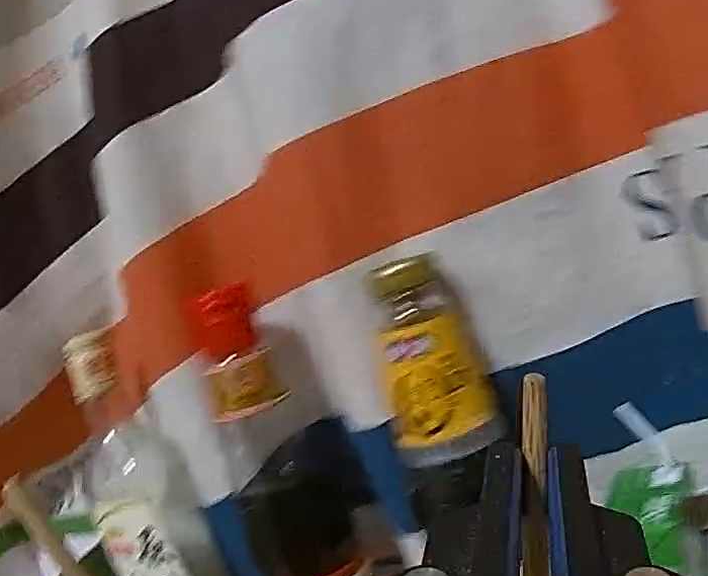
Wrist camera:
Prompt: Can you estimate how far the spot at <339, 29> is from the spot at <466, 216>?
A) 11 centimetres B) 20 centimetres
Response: A

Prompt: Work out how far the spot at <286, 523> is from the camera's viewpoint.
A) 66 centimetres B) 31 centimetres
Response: B

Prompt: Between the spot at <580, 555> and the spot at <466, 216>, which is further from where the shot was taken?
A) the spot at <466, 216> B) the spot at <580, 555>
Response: A

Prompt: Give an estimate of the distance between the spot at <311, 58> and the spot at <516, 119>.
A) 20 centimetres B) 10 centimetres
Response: B

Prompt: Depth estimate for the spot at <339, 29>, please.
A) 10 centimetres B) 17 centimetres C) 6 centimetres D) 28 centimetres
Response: D

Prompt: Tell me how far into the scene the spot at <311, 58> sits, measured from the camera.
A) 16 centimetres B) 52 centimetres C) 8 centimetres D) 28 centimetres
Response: D

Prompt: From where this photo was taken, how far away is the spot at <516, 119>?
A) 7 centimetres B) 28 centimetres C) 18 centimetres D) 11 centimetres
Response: B

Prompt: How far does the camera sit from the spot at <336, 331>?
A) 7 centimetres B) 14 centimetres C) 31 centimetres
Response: C

